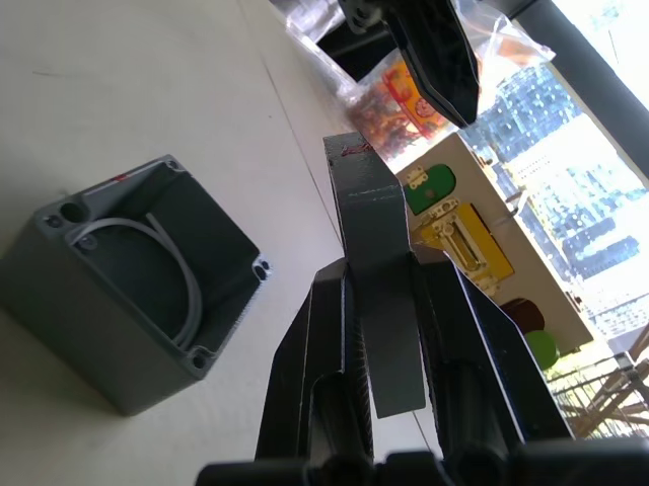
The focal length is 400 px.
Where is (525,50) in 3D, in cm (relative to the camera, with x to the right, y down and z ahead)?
(30.3, -29.0, 59.3)

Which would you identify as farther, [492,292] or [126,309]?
[492,292]

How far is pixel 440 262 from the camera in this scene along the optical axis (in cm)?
8.2

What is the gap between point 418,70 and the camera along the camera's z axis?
0.180m

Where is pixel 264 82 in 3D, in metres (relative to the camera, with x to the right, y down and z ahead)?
(-0.066, -0.170, 0.423)

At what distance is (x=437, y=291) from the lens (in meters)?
0.073

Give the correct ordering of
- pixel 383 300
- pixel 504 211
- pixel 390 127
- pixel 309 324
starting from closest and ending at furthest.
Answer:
pixel 309 324
pixel 383 300
pixel 504 211
pixel 390 127

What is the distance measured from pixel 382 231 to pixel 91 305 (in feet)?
0.286

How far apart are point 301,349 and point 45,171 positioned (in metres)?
0.149

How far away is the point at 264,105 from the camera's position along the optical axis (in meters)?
0.387

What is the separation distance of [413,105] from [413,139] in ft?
0.182

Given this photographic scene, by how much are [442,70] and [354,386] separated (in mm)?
153

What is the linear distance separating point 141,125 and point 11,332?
140 millimetres

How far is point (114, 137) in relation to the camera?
0.201 m

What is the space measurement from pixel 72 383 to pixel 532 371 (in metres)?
0.135

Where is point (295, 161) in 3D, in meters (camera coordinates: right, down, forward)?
(-0.029, -0.078, 0.387)

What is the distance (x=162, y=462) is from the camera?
137 mm

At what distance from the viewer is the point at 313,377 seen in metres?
0.064

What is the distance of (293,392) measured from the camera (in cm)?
6.3

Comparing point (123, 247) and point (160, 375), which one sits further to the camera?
point (123, 247)

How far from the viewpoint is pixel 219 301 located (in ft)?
0.553

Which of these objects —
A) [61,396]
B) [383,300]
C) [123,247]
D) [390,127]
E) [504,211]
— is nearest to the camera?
[383,300]

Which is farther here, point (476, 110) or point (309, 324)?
point (476, 110)
